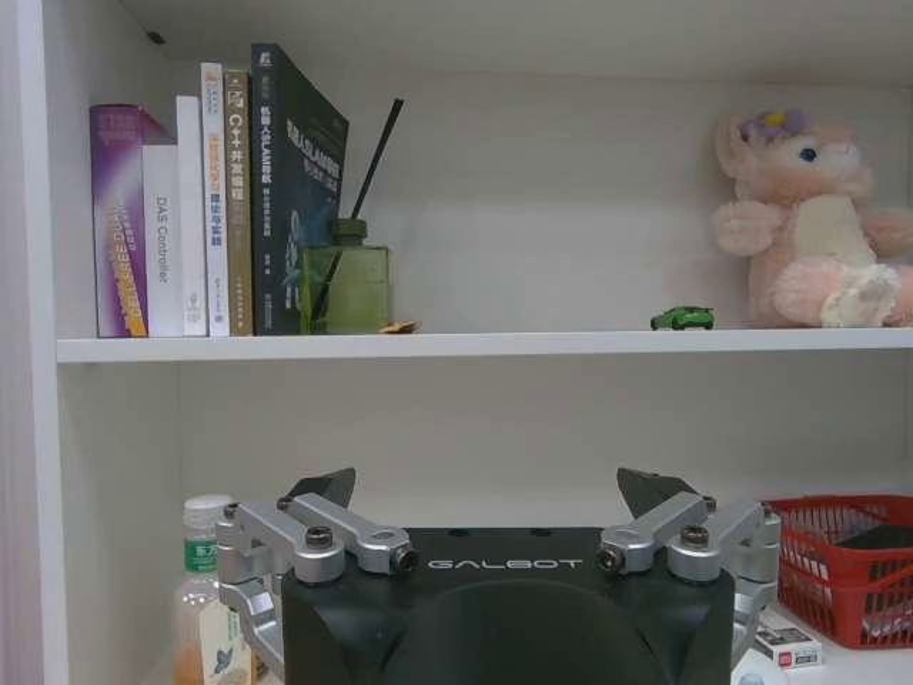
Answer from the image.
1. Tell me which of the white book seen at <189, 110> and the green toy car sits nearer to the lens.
The white book
